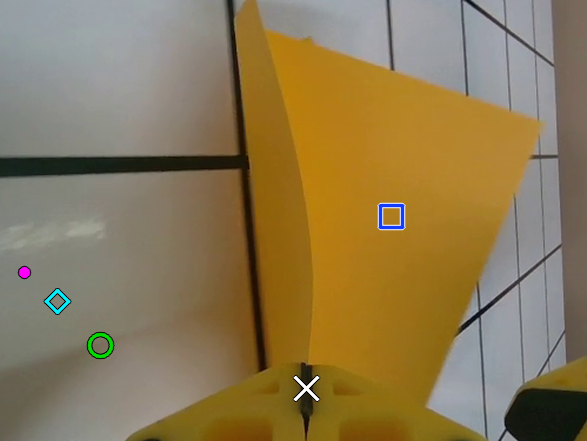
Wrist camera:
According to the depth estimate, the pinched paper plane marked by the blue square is 0.12 m from the camera.
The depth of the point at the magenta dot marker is 0.09 m.
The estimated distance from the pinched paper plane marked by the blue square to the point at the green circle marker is 0.08 m.
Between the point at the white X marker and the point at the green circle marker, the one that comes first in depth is the point at the white X marker.
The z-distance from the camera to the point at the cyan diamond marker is 0.10 m.
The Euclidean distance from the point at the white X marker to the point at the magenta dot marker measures 0.06 m.
